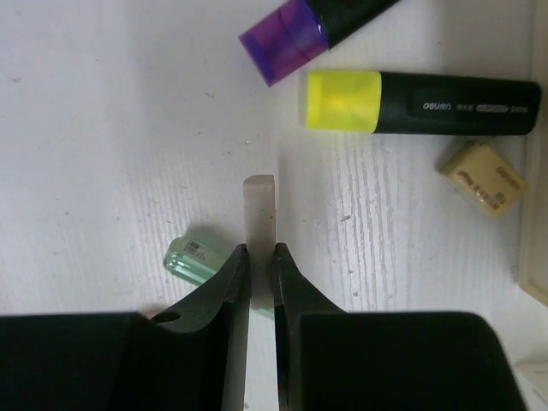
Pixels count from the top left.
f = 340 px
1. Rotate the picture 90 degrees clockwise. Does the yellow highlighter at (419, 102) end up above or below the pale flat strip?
Below
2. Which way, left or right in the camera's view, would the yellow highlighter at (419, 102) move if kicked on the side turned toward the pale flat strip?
Right
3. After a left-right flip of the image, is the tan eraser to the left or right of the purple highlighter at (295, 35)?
Left
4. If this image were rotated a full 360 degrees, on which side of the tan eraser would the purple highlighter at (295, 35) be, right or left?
Left
